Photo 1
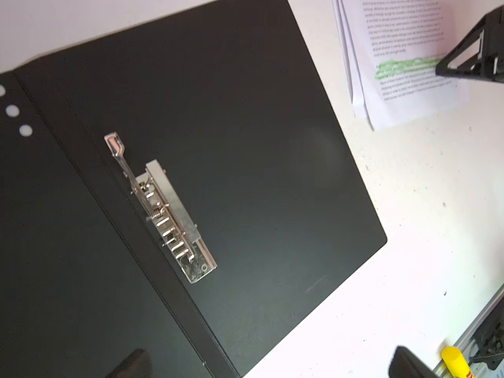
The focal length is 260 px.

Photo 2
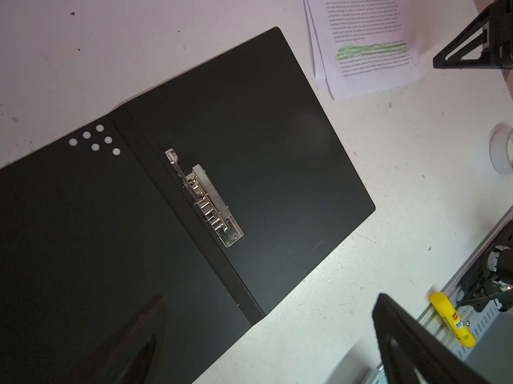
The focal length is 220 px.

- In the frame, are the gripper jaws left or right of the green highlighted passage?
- Left.
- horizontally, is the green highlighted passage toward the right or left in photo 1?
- Right.
